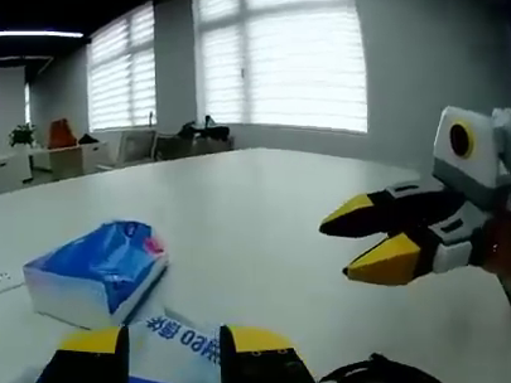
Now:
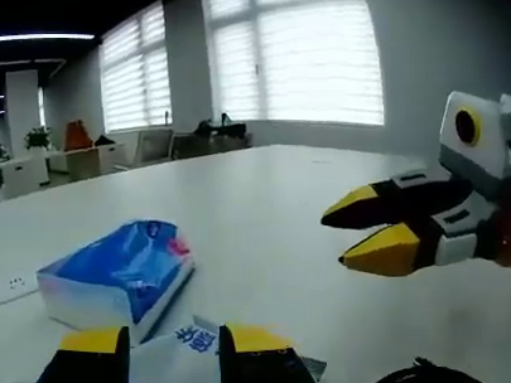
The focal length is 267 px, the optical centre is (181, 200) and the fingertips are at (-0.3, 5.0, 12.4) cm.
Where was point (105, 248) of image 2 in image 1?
[86, 245]
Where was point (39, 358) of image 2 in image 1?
[27, 349]
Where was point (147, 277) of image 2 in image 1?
[123, 273]
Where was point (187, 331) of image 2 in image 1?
[157, 321]
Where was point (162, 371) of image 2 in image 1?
[136, 357]
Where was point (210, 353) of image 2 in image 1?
[175, 340]
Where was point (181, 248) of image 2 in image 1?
[155, 247]
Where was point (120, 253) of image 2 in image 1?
[100, 250]
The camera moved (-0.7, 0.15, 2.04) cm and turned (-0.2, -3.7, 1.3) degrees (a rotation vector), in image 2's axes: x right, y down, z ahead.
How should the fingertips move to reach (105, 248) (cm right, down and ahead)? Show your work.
Same point in image 1: (86, 245)
Lens distortion: small
Corrected for the turn = (86, 245) rotated by (0.2, 3.7, -1.3) degrees = (106, 245)
Shift in y = 245 - 248 = -3 px, too small to triangulate
Estimated depth ≈ 21.5 cm
Right of the camera ≈ -6.4 cm
Down from the camera ≈ 4.0 cm
From the fingertips = (right, down, depth) - fingertips = (-6.4, 4.0, 21.5) - (-0.3, 5.0, 12.4) = (-6.1, -1.0, 9.1) cm
Is that point where the fingertips would close? no
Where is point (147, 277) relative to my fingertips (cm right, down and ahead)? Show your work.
Same point in image 1: (123, 273)
Lens distortion: small
Corrected for the turn = (123, 273) rotated by (0.2, 3.7, -1.3) degrees = (143, 272)
Shift in y = 272 - 277 = -5 px, too small to triangulate
Estimated depth ≈ 21.0 cm
Right of the camera ≈ -2.8 cm
Down from the camera ≈ 6.3 cm
From the fingertips = (right, down, depth) - fingertips = (-2.8, 6.3, 21.0) - (-0.3, 5.0, 12.4) = (-2.5, 1.3, 8.6) cm
Is that point where the fingertips would close? no
